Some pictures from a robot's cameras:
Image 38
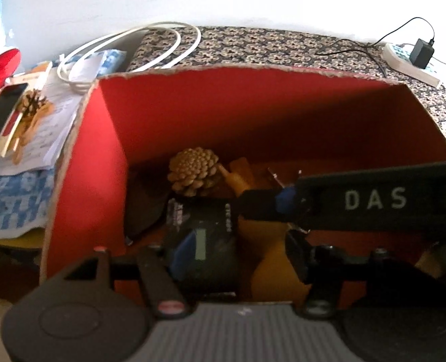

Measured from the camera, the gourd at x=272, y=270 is 17 cm away.
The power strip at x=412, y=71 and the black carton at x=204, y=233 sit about 57 cm from each other.
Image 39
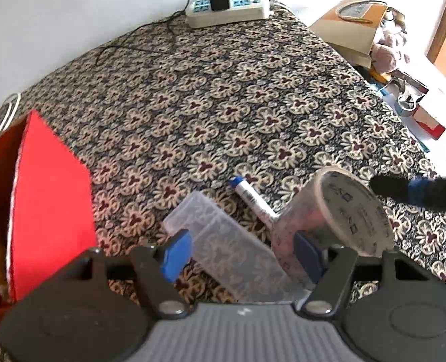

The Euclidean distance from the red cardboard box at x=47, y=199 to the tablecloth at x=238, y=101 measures 25 cm.
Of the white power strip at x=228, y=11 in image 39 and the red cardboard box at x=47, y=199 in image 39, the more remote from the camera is the white power strip.
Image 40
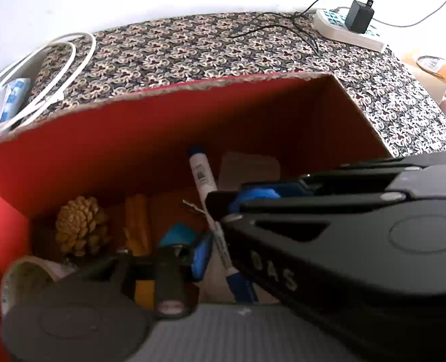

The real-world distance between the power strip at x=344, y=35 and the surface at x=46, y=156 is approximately 52 cm.
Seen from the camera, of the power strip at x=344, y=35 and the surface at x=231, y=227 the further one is the power strip at x=344, y=35.
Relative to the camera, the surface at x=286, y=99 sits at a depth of 17 cm.
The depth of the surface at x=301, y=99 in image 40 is 17 cm.
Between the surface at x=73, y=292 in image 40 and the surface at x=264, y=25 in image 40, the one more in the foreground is the surface at x=73, y=292 in image 40.
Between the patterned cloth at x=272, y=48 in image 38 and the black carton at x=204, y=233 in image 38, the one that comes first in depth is the black carton.
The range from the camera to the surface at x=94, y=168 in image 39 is 30 cm.
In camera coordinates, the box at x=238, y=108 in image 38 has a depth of 21 cm.
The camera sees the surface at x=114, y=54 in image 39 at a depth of 44 cm.
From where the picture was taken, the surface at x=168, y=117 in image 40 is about 15 cm away.
